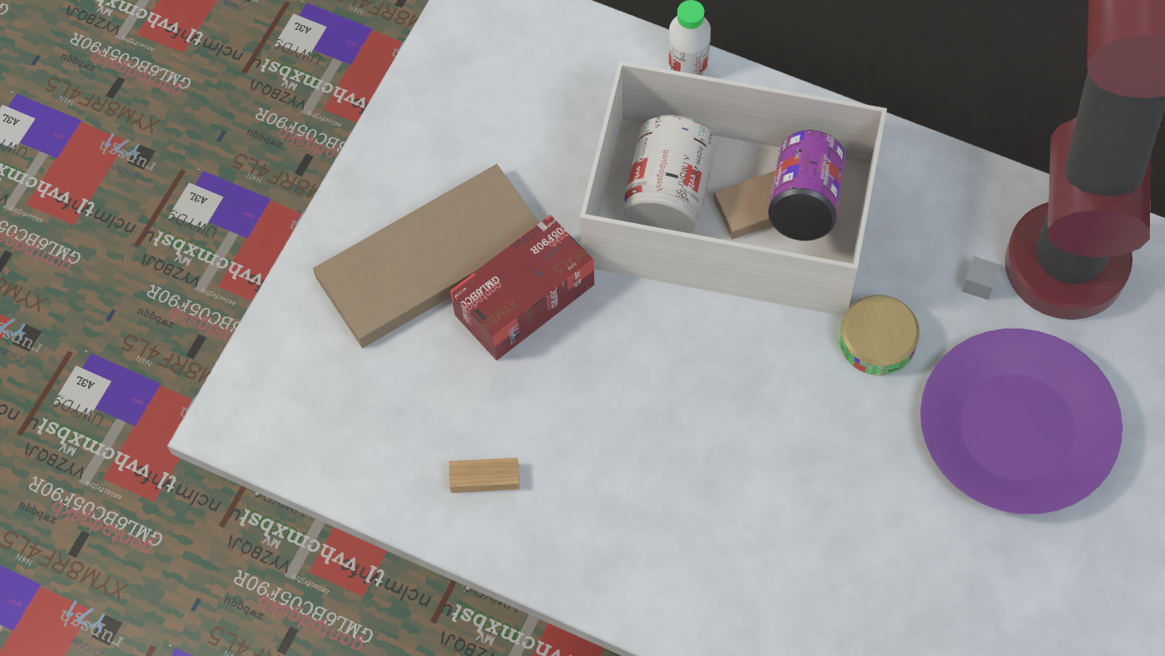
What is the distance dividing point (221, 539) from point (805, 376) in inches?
46.04

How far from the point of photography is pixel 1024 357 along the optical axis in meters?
2.22

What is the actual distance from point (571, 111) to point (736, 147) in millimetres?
198

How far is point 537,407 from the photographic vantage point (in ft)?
7.29

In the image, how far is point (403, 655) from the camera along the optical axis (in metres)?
2.97

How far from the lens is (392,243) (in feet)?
7.47

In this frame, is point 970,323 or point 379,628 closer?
point 970,323

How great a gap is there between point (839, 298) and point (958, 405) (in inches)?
6.80

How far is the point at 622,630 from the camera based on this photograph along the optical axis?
211.4 cm

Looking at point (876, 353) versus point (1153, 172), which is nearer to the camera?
point (876, 353)

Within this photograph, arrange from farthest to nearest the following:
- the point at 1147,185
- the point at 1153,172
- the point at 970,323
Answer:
the point at 1153,172
the point at 970,323
the point at 1147,185

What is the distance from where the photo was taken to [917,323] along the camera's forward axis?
2.22 metres

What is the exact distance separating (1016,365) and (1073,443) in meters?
0.10

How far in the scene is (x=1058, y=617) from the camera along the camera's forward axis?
2.11 m

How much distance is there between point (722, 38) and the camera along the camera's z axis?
3.02 metres

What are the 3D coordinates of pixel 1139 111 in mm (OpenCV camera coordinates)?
(520, -202, 1901)

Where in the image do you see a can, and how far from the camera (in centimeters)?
[879, 335], 220.9 centimeters

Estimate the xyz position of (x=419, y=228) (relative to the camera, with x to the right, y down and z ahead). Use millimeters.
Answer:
(-182, -112, 2286)
